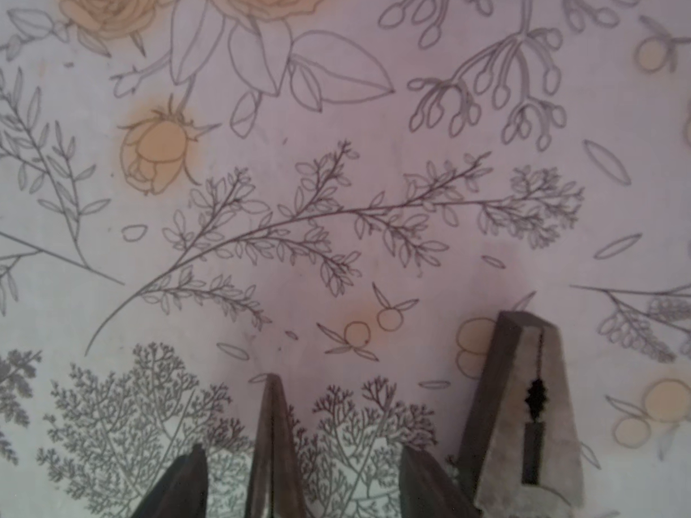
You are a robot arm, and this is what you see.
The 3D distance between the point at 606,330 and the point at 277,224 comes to 0.084 meters.
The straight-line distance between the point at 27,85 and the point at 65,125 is 0.014 meters.
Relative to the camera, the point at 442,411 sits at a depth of 0.103 meters.
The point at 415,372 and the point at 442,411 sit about 0.012 meters from each other.
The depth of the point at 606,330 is 0.101 meters.
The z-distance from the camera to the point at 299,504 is 0.086 meters.
